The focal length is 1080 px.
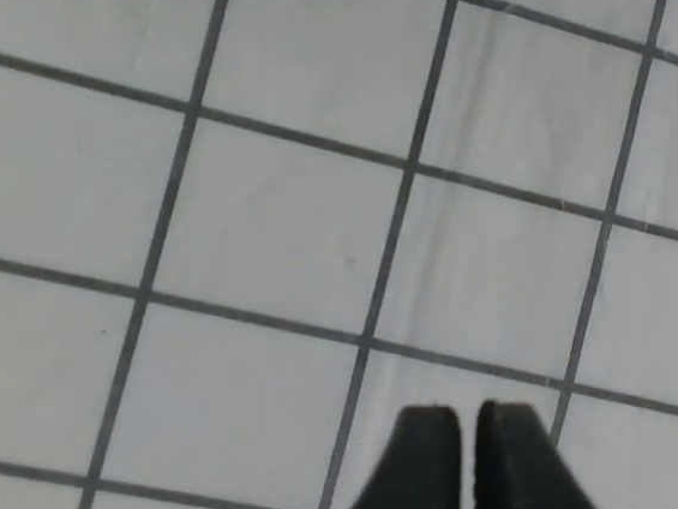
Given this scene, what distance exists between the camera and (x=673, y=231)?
24.3 cm

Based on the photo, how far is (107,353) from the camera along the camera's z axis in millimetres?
227

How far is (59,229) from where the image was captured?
0.735 feet

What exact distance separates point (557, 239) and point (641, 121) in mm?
33

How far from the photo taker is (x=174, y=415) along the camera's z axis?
230mm

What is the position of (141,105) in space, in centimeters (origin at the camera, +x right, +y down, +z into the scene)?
(-4.0, -3.1, 22.4)

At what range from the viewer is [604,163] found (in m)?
0.24

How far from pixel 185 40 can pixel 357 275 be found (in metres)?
0.06

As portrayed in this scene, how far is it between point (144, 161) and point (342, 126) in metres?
0.04

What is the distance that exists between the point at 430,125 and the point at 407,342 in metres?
0.05

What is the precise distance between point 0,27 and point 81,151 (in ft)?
0.10

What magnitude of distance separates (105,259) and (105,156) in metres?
0.02

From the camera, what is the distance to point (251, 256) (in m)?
0.23

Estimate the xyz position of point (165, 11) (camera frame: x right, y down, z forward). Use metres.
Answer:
(-0.036, -0.050, 0.224)

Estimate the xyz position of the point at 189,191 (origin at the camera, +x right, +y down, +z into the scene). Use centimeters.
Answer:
(-3.1, -1.3, 22.7)

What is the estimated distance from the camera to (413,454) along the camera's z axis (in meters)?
0.10

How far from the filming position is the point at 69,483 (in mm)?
228

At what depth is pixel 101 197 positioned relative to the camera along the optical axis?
22.5 centimetres
